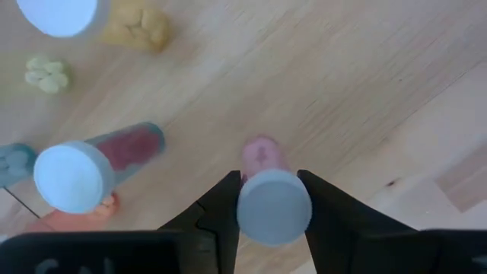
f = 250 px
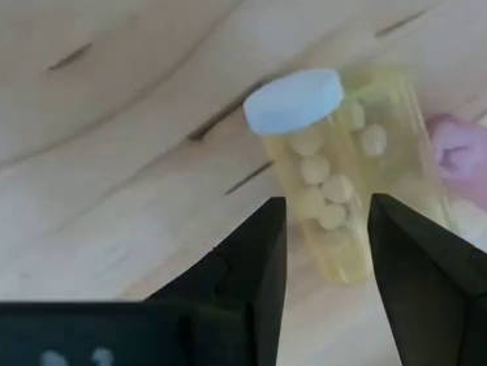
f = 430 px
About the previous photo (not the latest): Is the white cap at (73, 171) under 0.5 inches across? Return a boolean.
false
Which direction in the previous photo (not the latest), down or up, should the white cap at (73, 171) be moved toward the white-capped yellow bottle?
up
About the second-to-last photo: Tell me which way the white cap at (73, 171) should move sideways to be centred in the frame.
right
